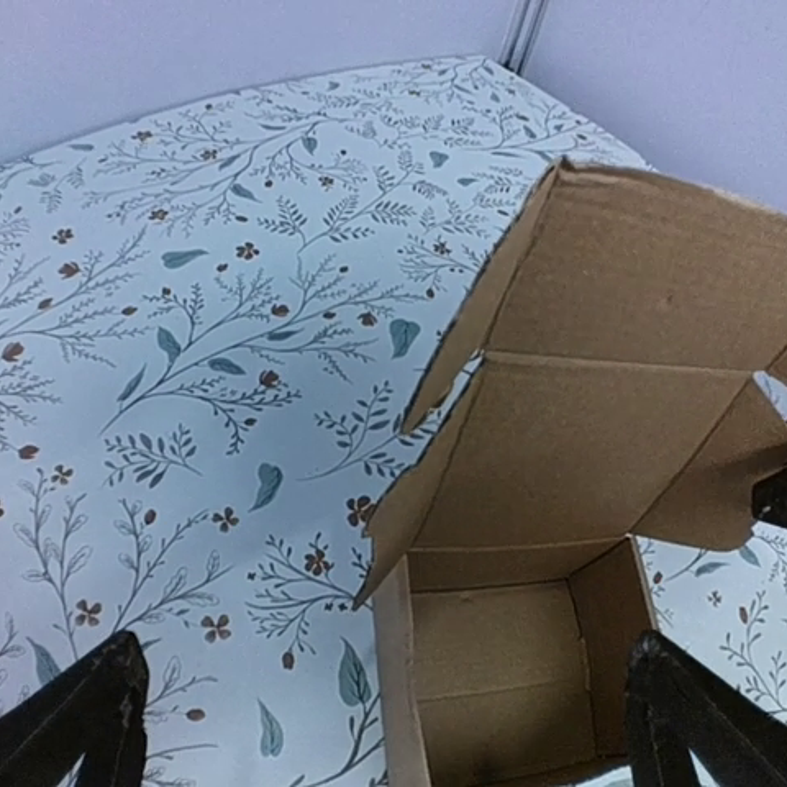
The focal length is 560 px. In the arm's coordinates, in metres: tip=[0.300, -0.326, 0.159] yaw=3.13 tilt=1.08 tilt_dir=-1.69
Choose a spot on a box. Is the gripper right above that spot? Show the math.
Box: at (614, 418)
Spot straight below the gripper: (320, 713)
Gap right in the picture ≈ 0.074 m
Gap up in the picture ≈ 0.076 m
Picture right, in the arm's axes = (cos(yaw), sin(yaw)) = (cos(3.13), sin(3.13)) = (-1.000, 0.012)
Picture up, in the arm's axes = (-sin(yaw), cos(yaw)) = (-0.012, -1.000)
Move = gap right × picture right + gap up × picture up = 0.074 × (-1.000, 0.012) + 0.076 × (-0.012, -1.000) = (-0.075, -0.075) m
Target = tip + move = (0.300, -0.326) + (-0.075, -0.075) = (0.225, -0.401) m
Length of the move = √((-0.075)² + (-0.075)²) = 0.106 m
Lined up (within 0.02 m)? 0.106 ≥ 0.02, so no
